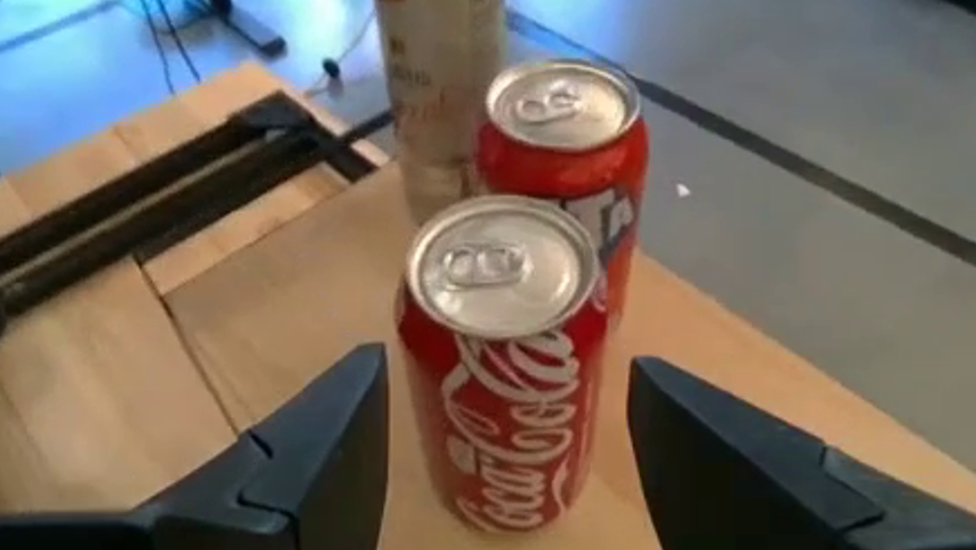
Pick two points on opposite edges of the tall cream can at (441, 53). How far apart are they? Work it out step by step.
Real span ~ 5.3 cm
Endpoints: (384, 60), (505, 46)
Apparent span = sqrt((505 - 384)**2 + (60 - 46)**2) = 122 px
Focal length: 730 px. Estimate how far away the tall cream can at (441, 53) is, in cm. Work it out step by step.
Depth = focal length * real span / apparent span = 730 * 5.3 / 122 = 31.7 cm
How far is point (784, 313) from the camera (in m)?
1.577
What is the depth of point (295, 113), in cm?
68.2
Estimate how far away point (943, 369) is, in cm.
145.9
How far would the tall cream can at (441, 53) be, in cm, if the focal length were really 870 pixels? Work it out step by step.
Depth = focal length * real span / apparent span = 870 * 5.3 / 122 = 37.8 cm
